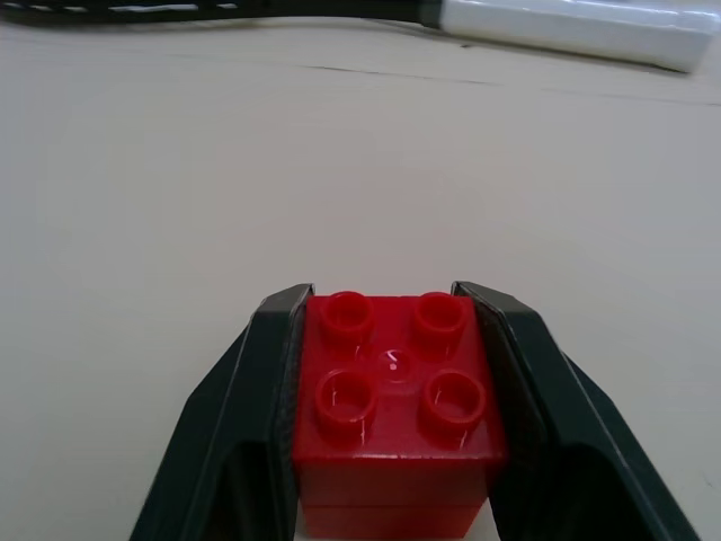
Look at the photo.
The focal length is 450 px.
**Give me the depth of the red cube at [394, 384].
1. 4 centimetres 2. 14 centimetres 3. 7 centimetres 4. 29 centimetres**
3.

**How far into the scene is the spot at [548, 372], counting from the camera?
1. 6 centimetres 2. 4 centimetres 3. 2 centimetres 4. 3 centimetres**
1.

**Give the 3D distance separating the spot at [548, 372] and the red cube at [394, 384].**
2 centimetres

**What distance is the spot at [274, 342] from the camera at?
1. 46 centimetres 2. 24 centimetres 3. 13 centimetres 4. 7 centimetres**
4.

